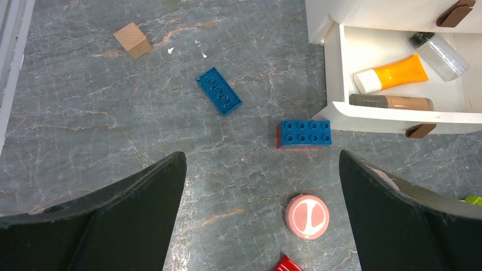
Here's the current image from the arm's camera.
When a scanner sweeps this picture from top to bottom, does it reach the blue brick at <227, 101> earlier than the pink disc at <307, 211>? -> yes
From the camera's view, which side of the blue brick at <227, 101> should you push, right or left, to slide it away from the pink disc at <307, 211>? -> right
After rotating the photo 90 degrees clockwise, is the pink disc at <307, 211> lower or higher than the blue brick at <227, 101>? -> lower
Would a line sliding down from the top of the photo reach the pink disc at <307, 211> before the blue brick at <227, 101>? -> no
